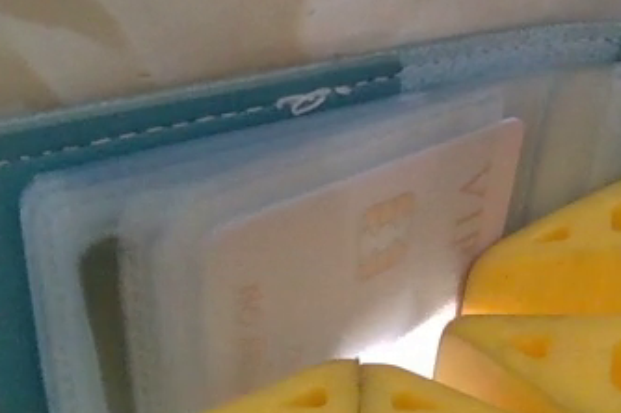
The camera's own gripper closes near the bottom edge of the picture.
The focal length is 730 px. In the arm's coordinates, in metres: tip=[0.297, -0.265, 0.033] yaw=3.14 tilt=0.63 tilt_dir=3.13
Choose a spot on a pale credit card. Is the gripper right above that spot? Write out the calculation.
Pale credit card: pixel (367, 239)
Going straight down, the gripper lands at: (329, 366)
Gap right in the image ≈ 0.007 m
Gap up in the image ≈ 0.018 m
Image right, in the arm's axes = (cos(yaw), sin(yaw)) = (cos(3.14), sin(3.14)) = (-1.000, 0.002)
Image up, in the arm's axes = (-sin(yaw), cos(yaw)) = (-0.002, -1.000)
Move = gap right × image right + gap up × image up = 0.007 × (-1.000, 0.002) + 0.018 × (-0.002, -1.000) = (-0.007, -0.018) m
Goal = tip + move = (0.297, -0.265) + (-0.007, -0.018) = (0.290, -0.283) m
Distance to move = √((-0.007)² + (-0.018)²) = 0.019 m
Lined up (within 0.02 m)? 0.019 < 0.02, so yes
